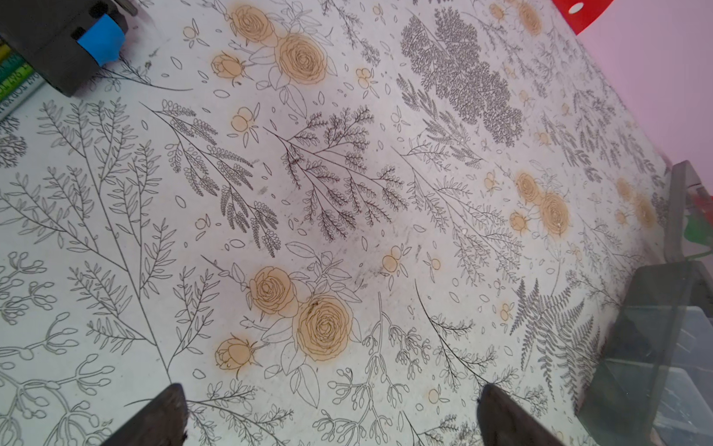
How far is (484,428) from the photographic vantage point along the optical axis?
0.300ft

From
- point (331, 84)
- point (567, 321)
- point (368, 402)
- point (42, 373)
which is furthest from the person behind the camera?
point (567, 321)

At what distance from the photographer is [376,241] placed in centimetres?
22.3

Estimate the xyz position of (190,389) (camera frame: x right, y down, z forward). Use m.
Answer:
(-0.091, 0.085, 0.154)

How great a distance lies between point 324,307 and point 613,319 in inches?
12.52

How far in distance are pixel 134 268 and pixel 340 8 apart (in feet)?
0.785

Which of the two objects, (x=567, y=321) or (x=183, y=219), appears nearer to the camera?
(x=183, y=219)

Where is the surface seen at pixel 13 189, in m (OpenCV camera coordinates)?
(-0.173, -0.016, 0.137)

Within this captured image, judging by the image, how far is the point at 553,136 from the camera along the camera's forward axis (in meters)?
0.346

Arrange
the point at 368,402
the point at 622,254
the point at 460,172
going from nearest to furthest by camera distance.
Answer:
the point at 368,402 → the point at 460,172 → the point at 622,254

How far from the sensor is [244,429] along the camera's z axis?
16.1 centimetres

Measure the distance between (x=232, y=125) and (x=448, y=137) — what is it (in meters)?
0.185

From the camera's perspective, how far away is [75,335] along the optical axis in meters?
0.137

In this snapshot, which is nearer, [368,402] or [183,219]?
[183,219]

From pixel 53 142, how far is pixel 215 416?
16.4cm

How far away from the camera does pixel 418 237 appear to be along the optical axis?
0.240 m

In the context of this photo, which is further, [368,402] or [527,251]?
[527,251]

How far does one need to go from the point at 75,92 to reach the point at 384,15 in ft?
0.781

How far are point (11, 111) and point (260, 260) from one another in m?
0.147

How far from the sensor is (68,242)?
0.469 ft

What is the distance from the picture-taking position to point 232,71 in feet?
0.656

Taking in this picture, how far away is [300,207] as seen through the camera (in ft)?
0.663

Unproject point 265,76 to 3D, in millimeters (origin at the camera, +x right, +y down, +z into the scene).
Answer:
(-66, -97, 210)
